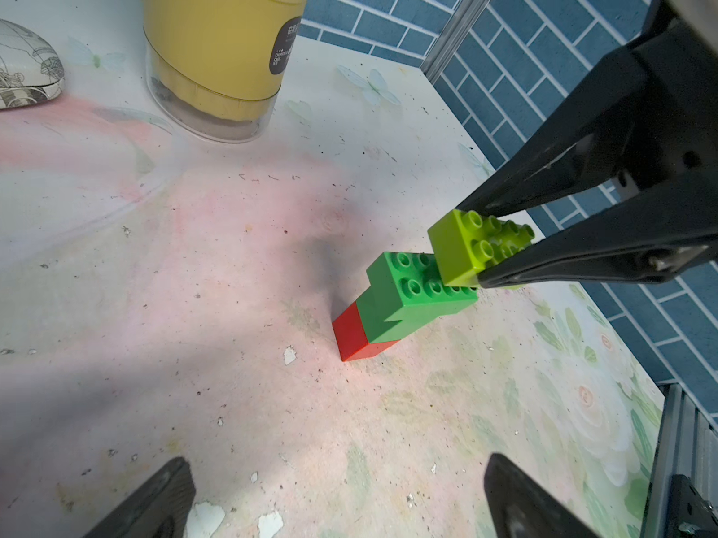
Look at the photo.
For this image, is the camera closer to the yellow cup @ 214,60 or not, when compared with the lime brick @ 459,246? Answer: no
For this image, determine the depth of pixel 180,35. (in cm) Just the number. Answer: 20.6
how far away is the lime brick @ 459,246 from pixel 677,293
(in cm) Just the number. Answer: 62.5
